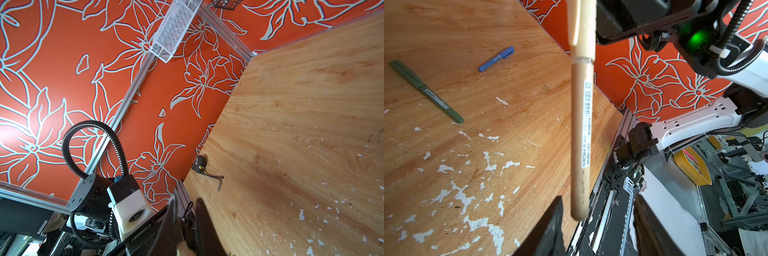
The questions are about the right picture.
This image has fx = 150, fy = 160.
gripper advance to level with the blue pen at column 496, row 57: 35.6 centimetres
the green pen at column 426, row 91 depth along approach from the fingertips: 19.1 centimetres
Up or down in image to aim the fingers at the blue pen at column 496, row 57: Up
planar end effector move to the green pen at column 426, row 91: 29.2 centimetres to the left, then 0.7 centimetres up
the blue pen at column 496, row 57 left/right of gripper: Left
